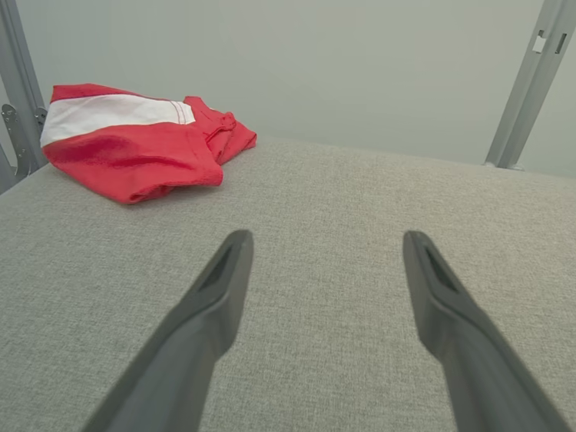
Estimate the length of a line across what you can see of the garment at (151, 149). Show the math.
True size ≈ 17.7 cm
Edge pixels: (41, 135), (230, 159)
Size in pixels = √((230 − 41)² + (159 − 135)²) = 191 px
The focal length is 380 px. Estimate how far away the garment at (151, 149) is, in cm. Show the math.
Distance = focal length × true size / size in pixels = 380 × 17.7 / 191 = 35.2 cm
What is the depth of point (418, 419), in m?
0.195
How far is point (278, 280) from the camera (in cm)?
26.1
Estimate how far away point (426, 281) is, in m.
0.084
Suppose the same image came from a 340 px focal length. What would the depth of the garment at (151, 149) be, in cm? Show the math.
Distance = focal length × true size / size in pixels = 340 × 17.7 / 191 = 31.5 cm
